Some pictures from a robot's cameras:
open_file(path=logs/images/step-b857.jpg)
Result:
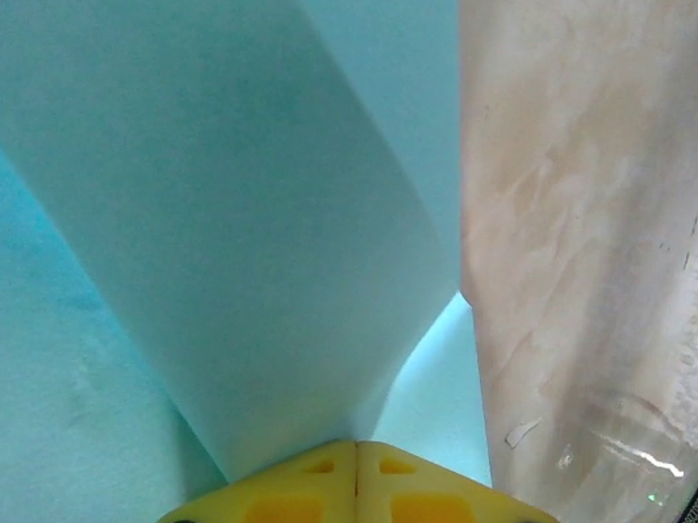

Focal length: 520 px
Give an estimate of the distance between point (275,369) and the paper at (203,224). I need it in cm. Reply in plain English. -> About 2.6 cm.
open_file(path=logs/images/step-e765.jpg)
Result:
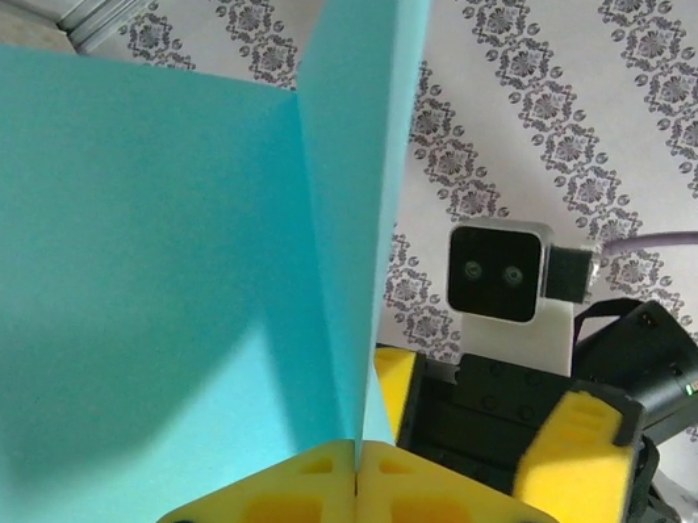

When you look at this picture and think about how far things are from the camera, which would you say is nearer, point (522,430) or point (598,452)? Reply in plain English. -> Point (598,452) is the nearer one.
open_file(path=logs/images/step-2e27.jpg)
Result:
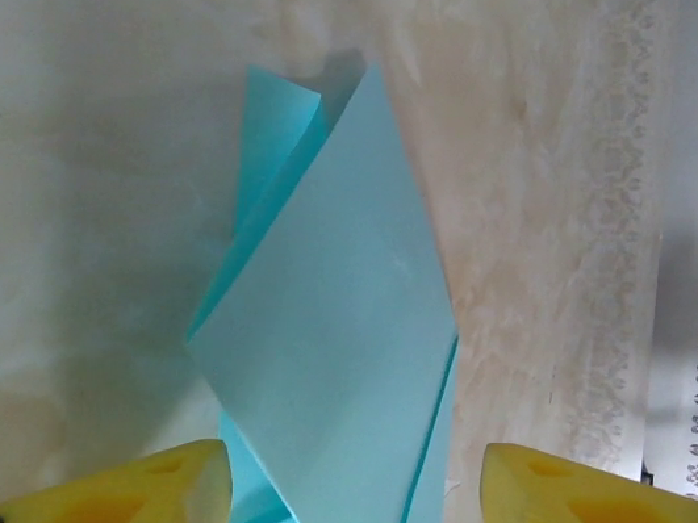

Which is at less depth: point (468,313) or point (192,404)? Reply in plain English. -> point (192,404)
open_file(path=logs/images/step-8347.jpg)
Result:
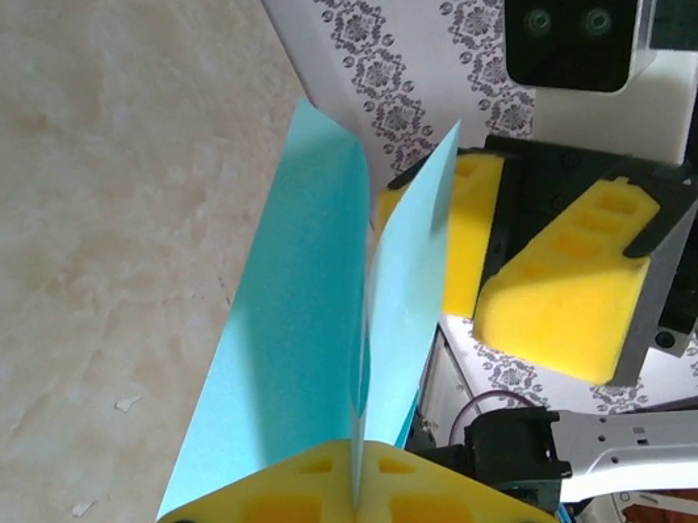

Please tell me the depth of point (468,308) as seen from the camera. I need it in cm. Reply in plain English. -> Approximately 17.8 cm.
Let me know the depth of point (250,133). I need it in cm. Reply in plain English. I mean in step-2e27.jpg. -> Estimated at 10.8 cm.
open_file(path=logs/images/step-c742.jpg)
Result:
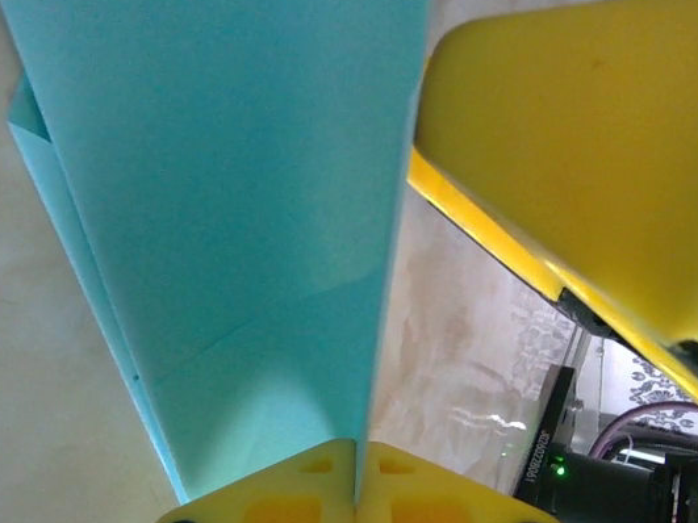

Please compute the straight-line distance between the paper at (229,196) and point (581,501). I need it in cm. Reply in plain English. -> Straight line: 31.0 cm.
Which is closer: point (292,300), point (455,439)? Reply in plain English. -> Going with point (292,300).
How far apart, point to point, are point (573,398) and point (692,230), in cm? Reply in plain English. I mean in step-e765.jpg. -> It's about 57.4 cm.
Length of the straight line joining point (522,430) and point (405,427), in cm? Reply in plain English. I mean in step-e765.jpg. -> roughly 5.0 cm
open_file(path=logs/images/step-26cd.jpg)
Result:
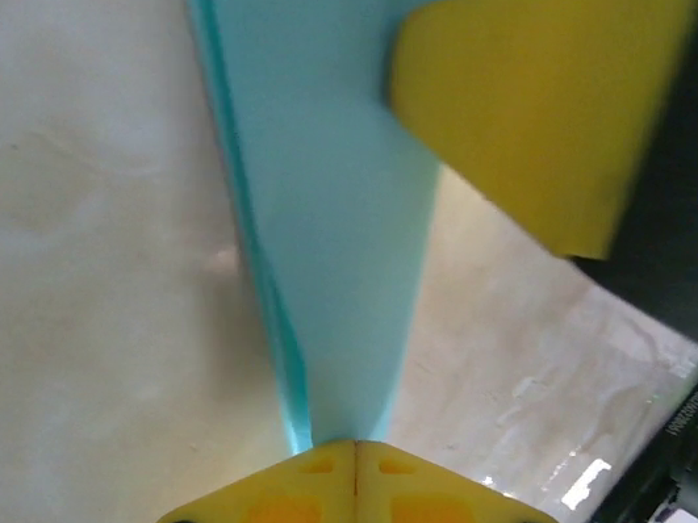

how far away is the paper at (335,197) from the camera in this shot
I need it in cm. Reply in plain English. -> It's 7.8 cm away.
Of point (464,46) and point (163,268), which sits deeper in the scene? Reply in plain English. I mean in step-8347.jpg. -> Point (464,46), I'd say.
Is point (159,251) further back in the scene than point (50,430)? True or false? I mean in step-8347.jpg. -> true
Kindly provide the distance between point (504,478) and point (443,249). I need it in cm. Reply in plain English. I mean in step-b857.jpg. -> My estimate is 7.8 cm.
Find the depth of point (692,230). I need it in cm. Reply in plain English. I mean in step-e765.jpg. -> Its depth is about 63.4 cm.
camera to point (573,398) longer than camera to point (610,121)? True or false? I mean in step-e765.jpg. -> false
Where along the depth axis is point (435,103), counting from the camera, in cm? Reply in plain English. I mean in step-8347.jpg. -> Point (435,103) sits about 65.4 cm away.
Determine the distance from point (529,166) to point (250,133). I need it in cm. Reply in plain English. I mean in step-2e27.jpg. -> 15.6 cm or so.
